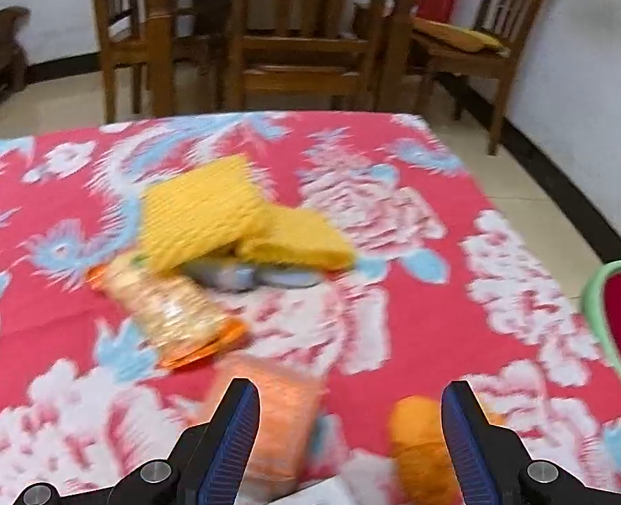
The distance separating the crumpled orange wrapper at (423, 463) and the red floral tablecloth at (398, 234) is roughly 19.5 cm.
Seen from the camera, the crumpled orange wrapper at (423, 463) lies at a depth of 16.8 cm.
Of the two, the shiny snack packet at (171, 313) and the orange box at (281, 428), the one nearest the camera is the orange box.
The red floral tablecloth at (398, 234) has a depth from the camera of 32.9 cm.
